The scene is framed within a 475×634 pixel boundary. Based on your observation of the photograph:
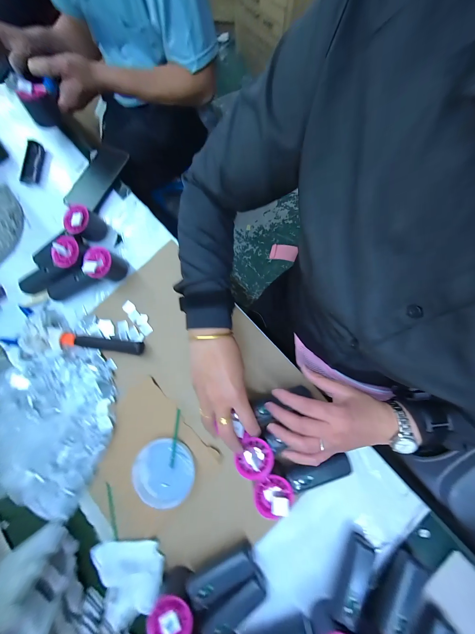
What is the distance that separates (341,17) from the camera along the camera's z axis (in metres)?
0.130

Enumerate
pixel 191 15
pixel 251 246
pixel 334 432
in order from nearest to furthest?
pixel 334 432 < pixel 191 15 < pixel 251 246

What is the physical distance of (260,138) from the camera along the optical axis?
20.6 centimetres

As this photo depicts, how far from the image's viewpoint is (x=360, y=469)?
36.4cm

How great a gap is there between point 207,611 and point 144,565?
0.113 meters

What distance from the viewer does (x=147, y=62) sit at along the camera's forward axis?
561mm

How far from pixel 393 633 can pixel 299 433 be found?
0.298 meters

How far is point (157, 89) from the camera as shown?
0.523 meters

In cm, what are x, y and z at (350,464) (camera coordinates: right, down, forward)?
(17.6, 23.0, 33.7)

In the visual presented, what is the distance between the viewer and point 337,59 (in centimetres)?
14.1

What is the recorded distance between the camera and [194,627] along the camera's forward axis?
0.967 feet

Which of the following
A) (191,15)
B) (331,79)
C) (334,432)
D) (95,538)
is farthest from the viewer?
(191,15)

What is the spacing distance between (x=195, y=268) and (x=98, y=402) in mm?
309

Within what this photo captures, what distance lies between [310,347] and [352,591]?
0.360 m

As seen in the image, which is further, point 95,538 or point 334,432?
point 95,538

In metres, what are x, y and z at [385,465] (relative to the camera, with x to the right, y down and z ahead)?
(0.249, 0.249, 0.362)

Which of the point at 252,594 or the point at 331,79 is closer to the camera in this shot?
the point at 331,79

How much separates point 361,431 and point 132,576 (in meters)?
0.413

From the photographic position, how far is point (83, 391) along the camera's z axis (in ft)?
1.255

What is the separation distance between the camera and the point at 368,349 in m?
0.241

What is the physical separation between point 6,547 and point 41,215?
25.62 inches

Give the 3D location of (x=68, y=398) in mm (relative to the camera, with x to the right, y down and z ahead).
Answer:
(-299, 144, 380)

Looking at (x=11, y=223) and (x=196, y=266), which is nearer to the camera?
(x=196, y=266)
